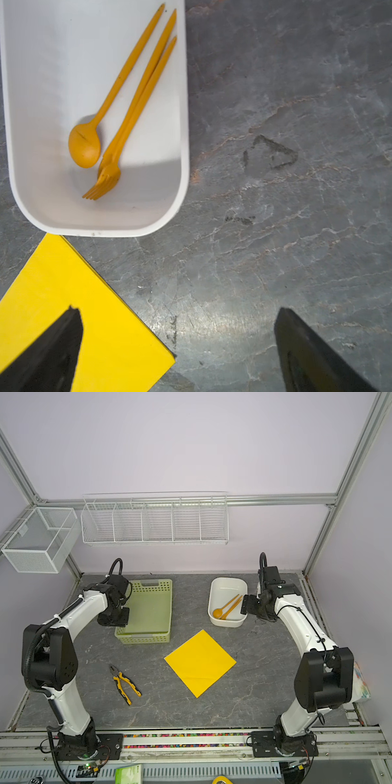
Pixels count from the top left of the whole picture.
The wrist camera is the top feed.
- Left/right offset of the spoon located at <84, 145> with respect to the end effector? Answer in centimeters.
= left 9.4
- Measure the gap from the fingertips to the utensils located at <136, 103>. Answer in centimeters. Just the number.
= 20.2
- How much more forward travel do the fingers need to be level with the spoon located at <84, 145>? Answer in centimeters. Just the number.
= 18.1
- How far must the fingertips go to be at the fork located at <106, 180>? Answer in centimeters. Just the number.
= 17.7
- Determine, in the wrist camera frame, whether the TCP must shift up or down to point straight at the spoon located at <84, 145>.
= up
